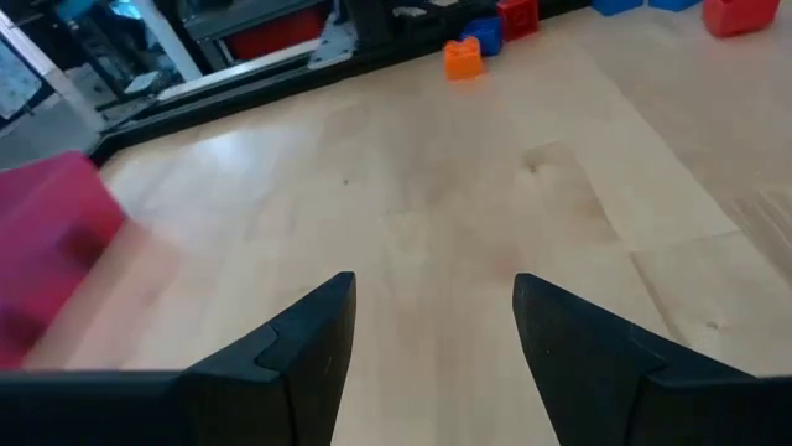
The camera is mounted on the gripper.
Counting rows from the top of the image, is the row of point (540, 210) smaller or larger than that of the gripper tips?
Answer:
smaller
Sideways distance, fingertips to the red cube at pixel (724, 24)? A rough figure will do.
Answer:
21 centimeters right
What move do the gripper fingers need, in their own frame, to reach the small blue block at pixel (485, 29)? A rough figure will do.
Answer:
7 centimeters right, then 10 centimeters up, then 31 centimeters forward
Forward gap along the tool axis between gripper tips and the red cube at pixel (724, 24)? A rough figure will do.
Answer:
21 centimeters
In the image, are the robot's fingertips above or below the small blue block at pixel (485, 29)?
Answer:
below
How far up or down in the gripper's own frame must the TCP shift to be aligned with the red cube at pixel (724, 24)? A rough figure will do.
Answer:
9 centimeters up
